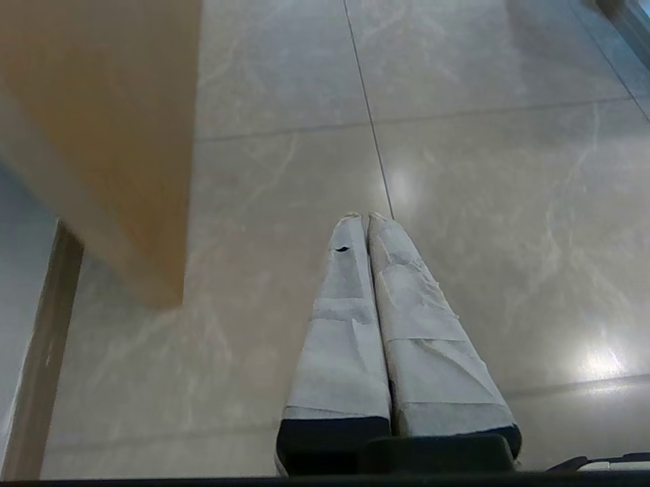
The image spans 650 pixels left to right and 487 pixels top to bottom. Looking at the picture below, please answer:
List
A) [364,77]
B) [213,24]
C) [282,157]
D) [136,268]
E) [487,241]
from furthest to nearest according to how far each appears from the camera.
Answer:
[213,24] → [364,77] → [282,157] → [487,241] → [136,268]

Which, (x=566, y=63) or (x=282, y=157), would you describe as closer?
(x=282, y=157)

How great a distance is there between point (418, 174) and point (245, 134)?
0.39m

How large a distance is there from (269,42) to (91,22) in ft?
2.29

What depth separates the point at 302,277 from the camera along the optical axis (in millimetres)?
803

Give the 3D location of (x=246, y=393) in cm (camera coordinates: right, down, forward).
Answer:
(-12.5, 24.0, 69.6)

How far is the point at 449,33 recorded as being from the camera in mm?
1163

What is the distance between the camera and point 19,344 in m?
0.65

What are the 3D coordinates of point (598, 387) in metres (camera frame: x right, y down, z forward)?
(0.432, 0.228, 0.685)

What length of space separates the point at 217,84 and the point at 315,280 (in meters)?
0.60

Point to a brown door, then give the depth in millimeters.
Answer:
(96, 122), 519 millimeters

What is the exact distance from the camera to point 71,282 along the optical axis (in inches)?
31.16

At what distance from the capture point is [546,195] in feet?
2.89

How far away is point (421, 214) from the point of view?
0.87m

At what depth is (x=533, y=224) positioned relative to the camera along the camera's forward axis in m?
0.85

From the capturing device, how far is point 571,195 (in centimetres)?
88.0

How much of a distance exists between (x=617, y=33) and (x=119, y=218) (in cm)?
128.5

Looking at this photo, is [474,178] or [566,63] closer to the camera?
[474,178]
